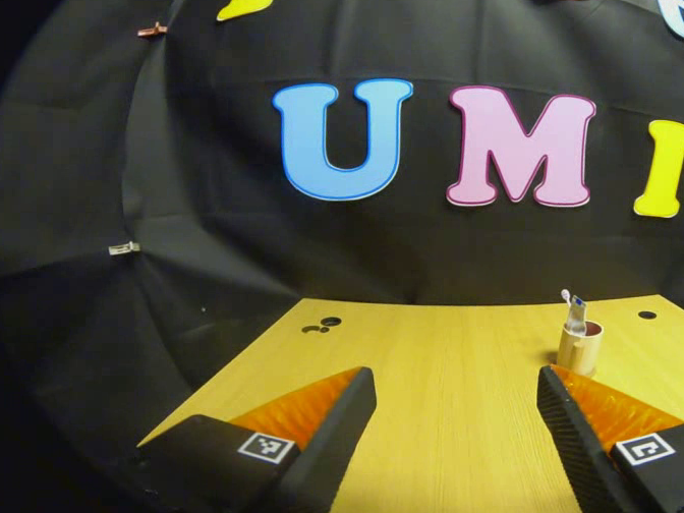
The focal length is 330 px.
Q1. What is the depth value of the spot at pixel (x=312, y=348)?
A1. 66.4 cm

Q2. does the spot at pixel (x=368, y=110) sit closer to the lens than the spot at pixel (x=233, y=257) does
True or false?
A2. true

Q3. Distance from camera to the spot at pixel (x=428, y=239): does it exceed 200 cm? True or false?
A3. false

